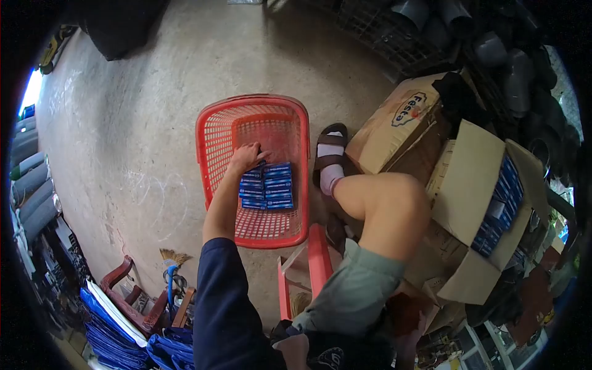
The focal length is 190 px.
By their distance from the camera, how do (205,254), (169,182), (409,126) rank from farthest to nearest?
(169,182) → (409,126) → (205,254)

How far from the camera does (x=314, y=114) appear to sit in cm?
67.4

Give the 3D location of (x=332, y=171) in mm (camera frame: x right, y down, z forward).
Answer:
(118, -62, 673)

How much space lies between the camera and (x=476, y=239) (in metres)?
0.220

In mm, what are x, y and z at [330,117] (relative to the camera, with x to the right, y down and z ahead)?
(115, -269, 670)

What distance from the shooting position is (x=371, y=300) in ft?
0.832

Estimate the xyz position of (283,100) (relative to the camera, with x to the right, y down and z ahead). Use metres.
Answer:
(-0.041, -0.222, 0.437)

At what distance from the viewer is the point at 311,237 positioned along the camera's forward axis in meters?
0.719

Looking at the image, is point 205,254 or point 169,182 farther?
point 169,182

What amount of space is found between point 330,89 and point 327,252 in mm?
608

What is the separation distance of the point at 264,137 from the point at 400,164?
0.495m

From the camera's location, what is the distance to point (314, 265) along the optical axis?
0.591 metres

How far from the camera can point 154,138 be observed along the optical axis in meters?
0.671

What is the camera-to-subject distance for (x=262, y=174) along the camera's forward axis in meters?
0.671

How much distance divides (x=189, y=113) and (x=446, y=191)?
858mm

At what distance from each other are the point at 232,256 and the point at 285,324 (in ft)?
0.965

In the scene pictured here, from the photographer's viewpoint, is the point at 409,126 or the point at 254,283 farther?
the point at 254,283

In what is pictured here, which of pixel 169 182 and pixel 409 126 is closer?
pixel 409 126

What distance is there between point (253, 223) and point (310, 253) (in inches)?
9.24

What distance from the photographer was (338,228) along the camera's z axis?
2.473 feet

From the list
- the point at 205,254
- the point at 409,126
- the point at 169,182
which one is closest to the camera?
the point at 205,254

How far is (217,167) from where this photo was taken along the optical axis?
1.898 ft

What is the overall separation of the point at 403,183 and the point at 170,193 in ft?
3.103
